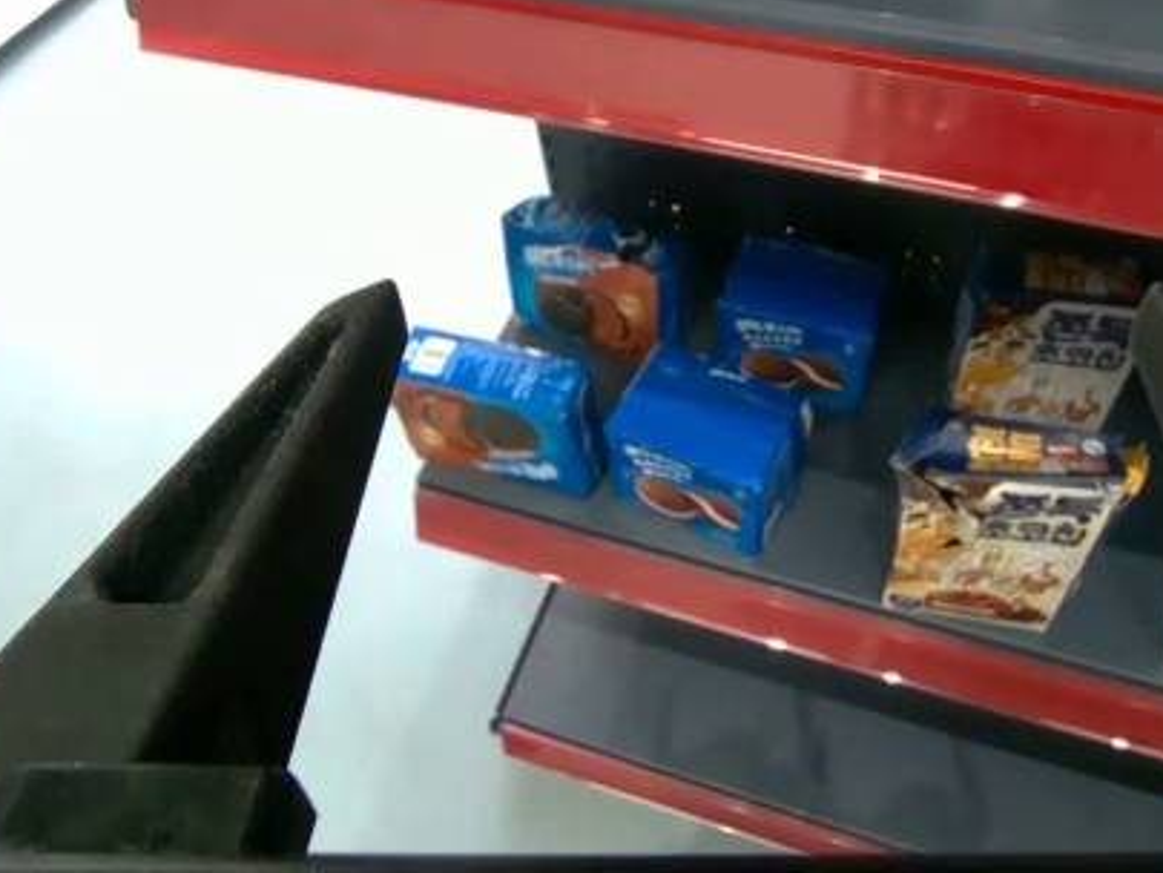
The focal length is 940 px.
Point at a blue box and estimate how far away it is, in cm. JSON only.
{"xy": [805, 294], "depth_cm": 66.0}
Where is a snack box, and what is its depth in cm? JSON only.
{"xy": [1049, 302], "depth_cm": 56.1}
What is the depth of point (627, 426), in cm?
59.4
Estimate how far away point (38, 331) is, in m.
1.58
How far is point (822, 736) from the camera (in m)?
0.95
